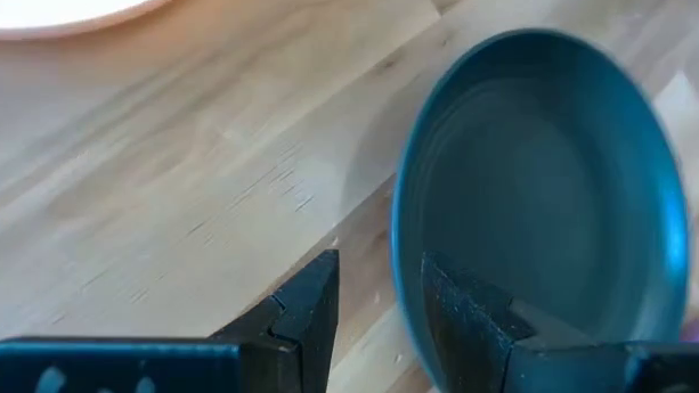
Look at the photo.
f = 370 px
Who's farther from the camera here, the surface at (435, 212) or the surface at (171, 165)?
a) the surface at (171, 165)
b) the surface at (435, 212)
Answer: b
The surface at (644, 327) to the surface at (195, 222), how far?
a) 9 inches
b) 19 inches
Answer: a
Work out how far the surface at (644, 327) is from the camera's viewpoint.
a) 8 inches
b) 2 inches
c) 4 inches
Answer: a
